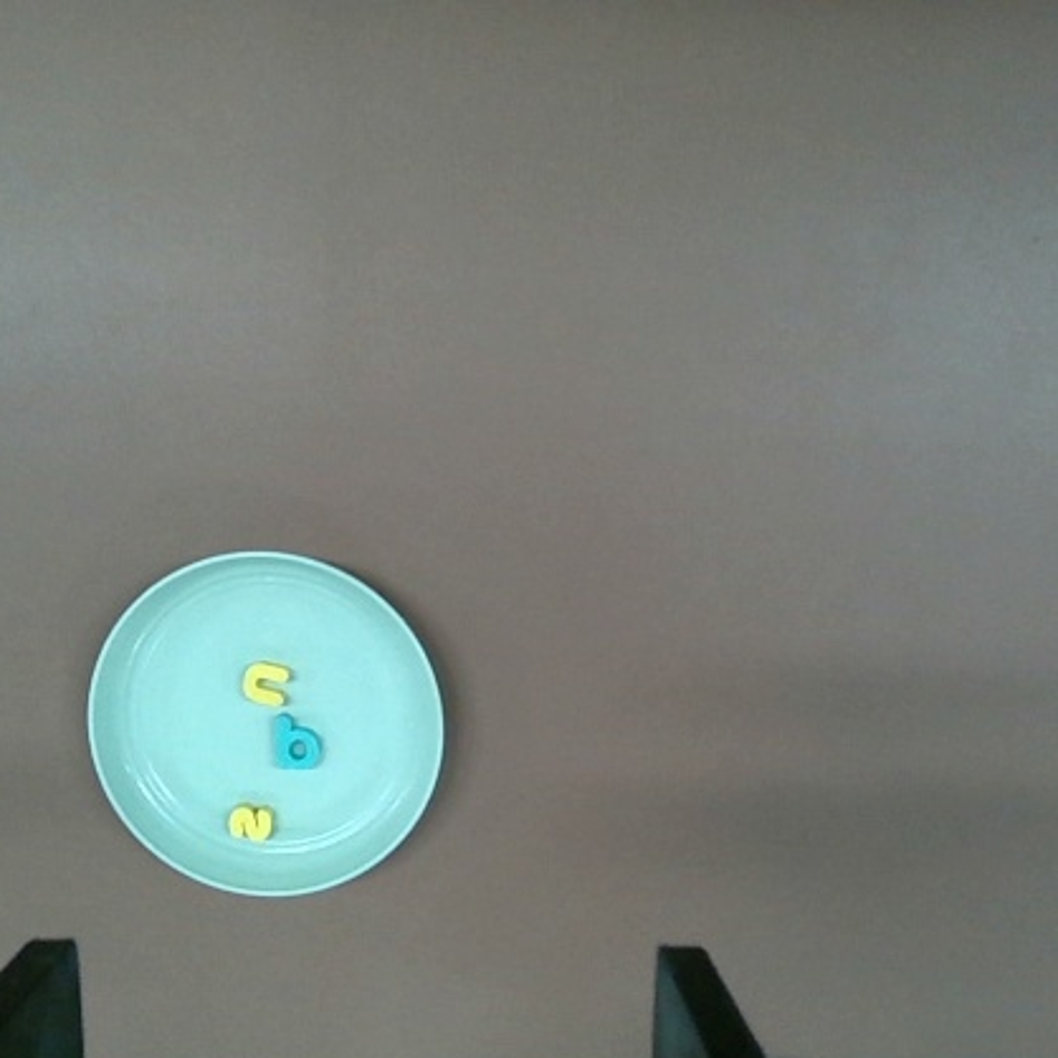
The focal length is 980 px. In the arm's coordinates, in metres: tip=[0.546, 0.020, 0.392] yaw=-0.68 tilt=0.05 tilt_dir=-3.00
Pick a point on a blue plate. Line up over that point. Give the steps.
Blue plate: pixel (196, 745)
Where the gripper would land: (438, 611)
Gap right in the image ~ -0.142 m
Gap up in the image ~ -0.076 m
Image right, in the arm's axes = (cos(yaw), sin(yaw)) = (cos(-0.68), sin(-0.68)) = (0.778, -0.629)
Image up, in the arm's axes = (-sin(yaw), cos(yaw)) = (0.629, 0.778)
Move = gap right * image right + gap up * image up = -0.142 * (0.778, -0.629) + (-0.076) * (0.629, 0.778) = (-0.158, 0.030) m
Target = tip + move = (0.546, 0.020) + (-0.158, 0.030) = (0.388, 0.050) m
Distance to move = sqrt((-0.158)**2 + 0.030**2) = 0.161 m
Lined up before the move (within 0.02 m)? 0.161 >= 0.02, so no
